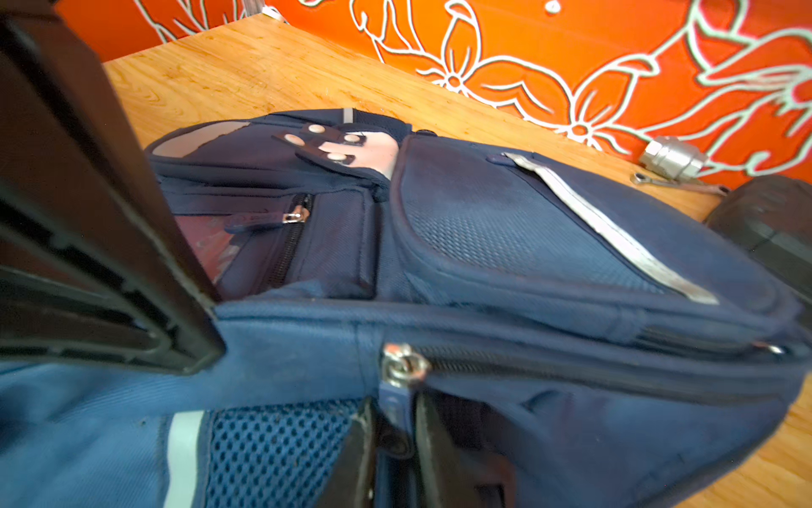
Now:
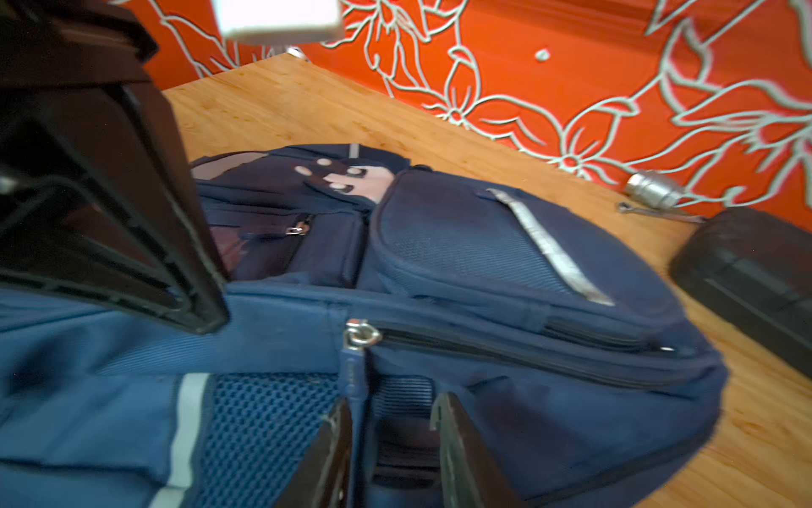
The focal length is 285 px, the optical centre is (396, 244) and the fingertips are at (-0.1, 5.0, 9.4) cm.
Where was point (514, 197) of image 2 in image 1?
[536, 161]
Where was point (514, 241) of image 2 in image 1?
[554, 216]
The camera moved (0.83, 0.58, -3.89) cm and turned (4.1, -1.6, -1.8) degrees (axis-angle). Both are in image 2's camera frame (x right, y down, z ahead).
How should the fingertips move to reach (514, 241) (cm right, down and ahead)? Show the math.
Match in image 1: (554, 216)
Lens distortion: small
Corrected for the turn = (554, 216) rotated by (-4.1, 1.6, 1.8) degrees = (564, 241)
Parallax in x = 564 - 514 = 50 px
Pixels from centre = 564 - 396 = 168 px
Depth = (focal length * move right - pixels from centre * move ahead) / parallax = (285 * 0.83 - 168 * (-3.89)) / 50 = (236.55 - (-653.52)) / 50 = 890.07 / 50 = 17.8 cm
Right of the camera = (x - centre x) * depth / focal length = (514 - 396) * 17.8 / 285 = 7.4 cm
Down from the camera = (y - centre y) * depth / focal length = (241 - 244) * 17.8 / 285 = -0.2 cm
From the fingertips = (right, down, depth) - fingertips = (7.4, -0.2, 17.8) - (-0.1, 5.0, 9.4) = (7.5, -5.2, 8.4) cm
Would the fingertips close on that exact spot? no
